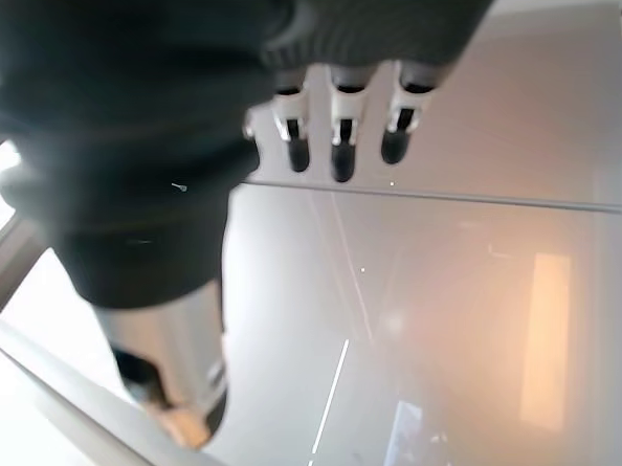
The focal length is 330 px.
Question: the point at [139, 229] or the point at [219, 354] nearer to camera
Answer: the point at [139, 229]

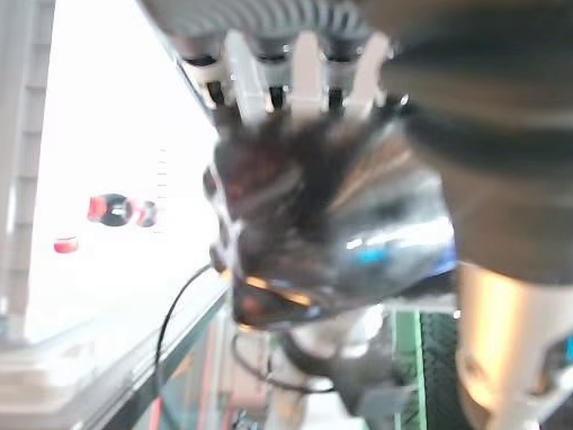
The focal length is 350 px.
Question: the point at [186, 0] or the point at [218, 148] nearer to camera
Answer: the point at [186, 0]

